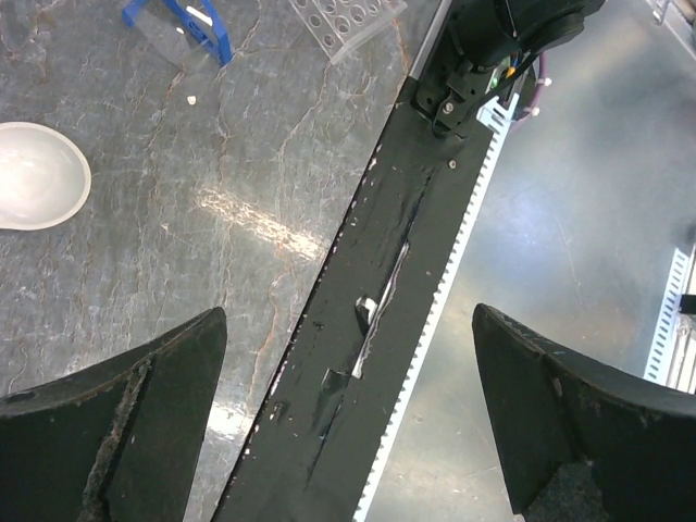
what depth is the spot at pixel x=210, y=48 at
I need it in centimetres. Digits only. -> 32.5
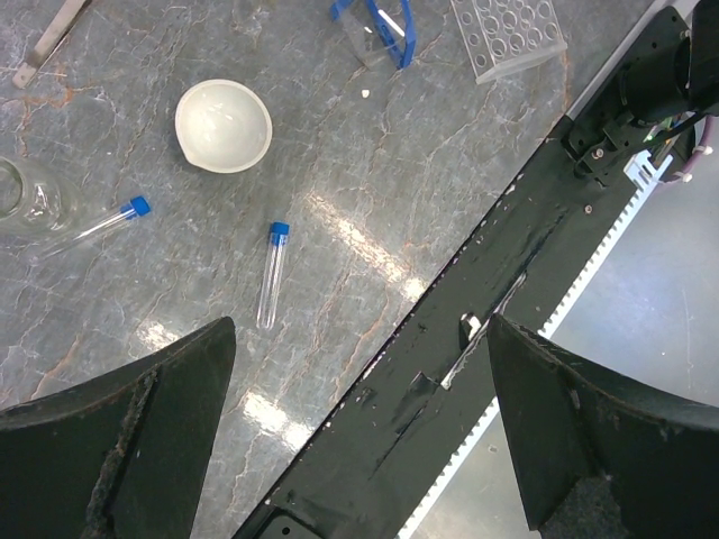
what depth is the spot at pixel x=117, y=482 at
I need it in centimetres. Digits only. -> 7.9
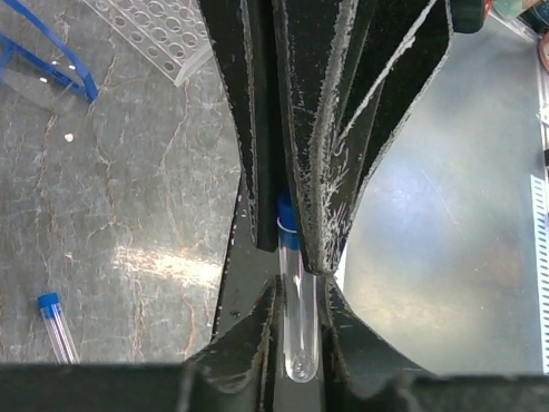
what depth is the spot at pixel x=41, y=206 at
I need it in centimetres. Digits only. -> 34.8
